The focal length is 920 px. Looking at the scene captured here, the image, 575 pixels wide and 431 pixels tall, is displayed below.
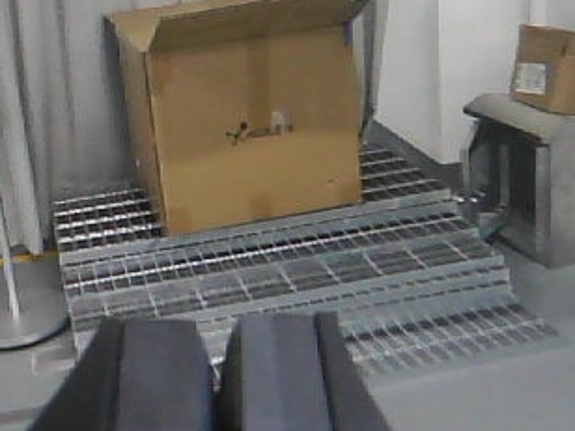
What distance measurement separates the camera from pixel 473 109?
2.523 m

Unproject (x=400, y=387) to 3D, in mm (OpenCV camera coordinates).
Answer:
(229, 349, 1943)

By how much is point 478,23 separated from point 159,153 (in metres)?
1.141

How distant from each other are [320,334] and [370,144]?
2676 mm

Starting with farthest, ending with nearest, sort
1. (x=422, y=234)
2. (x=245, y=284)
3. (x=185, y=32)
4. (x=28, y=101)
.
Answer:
(x=28, y=101) → (x=422, y=234) → (x=245, y=284) → (x=185, y=32)

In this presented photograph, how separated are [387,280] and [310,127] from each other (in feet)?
1.314

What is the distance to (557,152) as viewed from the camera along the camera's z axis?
2.314 m

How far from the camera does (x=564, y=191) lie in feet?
7.755

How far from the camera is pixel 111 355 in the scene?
104mm

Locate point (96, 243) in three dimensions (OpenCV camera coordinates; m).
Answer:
(-0.456, 0.068, 2.183)

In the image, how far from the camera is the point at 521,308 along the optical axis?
218.7 cm

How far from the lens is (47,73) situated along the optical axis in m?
2.567

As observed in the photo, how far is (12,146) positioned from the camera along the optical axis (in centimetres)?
250.0

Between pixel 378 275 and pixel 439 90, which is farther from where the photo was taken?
pixel 439 90

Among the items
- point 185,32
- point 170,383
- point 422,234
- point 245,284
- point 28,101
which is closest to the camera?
point 170,383

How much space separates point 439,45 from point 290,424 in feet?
8.852

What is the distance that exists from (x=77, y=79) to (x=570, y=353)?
1.503m

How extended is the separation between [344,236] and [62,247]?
0.676 m

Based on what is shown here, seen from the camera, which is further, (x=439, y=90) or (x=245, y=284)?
(x=439, y=90)

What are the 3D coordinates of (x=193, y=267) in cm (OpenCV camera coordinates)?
(-21.8, 12.1, 213.1)

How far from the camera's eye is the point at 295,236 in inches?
87.92

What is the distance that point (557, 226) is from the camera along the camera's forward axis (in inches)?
94.13

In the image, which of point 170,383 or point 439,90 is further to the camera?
point 439,90
